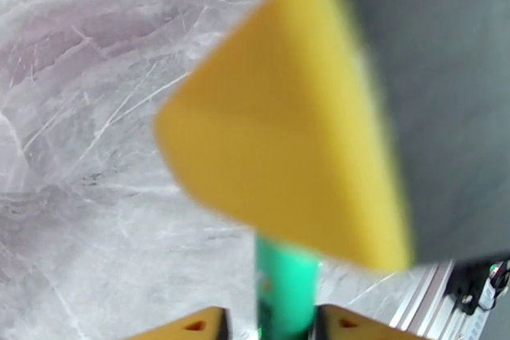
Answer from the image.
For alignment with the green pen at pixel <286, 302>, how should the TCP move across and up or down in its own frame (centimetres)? right: 0.0, up: 2.3
